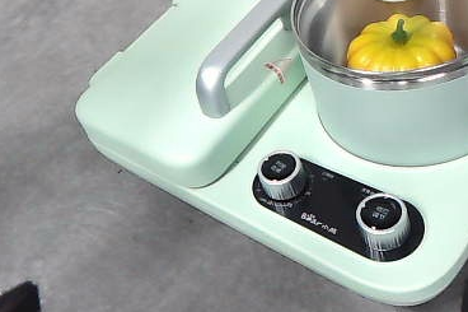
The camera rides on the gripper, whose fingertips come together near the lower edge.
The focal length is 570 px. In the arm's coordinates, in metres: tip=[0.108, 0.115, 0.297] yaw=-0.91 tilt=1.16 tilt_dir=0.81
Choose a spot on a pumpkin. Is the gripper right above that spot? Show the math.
Pumpkin: pixel (399, 43)
Spot straight below the gripper: below the image
Error right in the image ~ 0.059 m
Error up in the image ~ 0.290 m
Image right, in the arm's axes = (cos(yaw), sin(yaw)) = (cos(-0.91), sin(-0.91)) = (0.614, -0.790)
Image up, in the arm's axes = (-sin(yaw), cos(yaw)) = (0.790, 0.614)
Move = error right * image right + error up * image up = 0.059 * (0.614, -0.790) + 0.290 * (0.790, 0.614) = (0.265, 0.131) m
Target = tip + move = (0.108, 0.115) + (0.265, 0.131) = (0.373, 0.246) m
Length of the move = sqrt(0.265**2 + 0.131**2) = 0.296 m
Lined up (within 0.02 m)? 0.296 >= 0.02, so no
